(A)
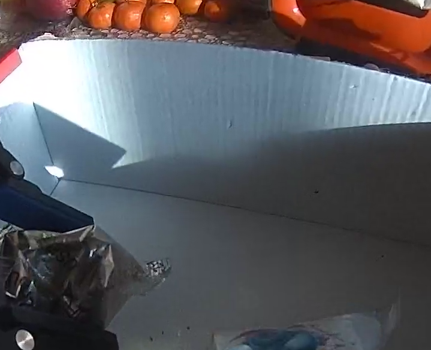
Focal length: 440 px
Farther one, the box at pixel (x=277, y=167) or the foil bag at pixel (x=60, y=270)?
the box
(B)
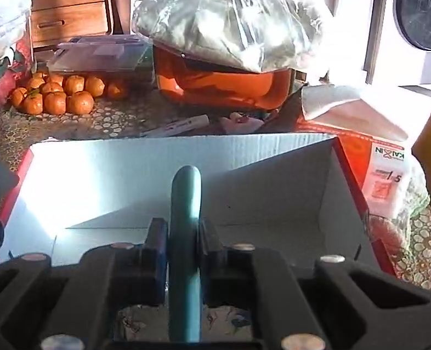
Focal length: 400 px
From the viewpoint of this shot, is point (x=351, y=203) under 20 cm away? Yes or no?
no
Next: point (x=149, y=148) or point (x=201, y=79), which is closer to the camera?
point (x=149, y=148)
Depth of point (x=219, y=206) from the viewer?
39.5 cm
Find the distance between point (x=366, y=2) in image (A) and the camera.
35.7 cm
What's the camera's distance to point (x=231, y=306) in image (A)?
22.9 cm
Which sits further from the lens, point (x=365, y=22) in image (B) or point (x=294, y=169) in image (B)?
point (x=365, y=22) in image (B)
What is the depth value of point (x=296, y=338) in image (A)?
12.9 cm
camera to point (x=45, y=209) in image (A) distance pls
17.2 cm
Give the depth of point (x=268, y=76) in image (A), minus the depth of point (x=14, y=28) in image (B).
-33.0 cm
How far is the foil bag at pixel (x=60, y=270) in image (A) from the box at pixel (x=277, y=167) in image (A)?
13.5 cm
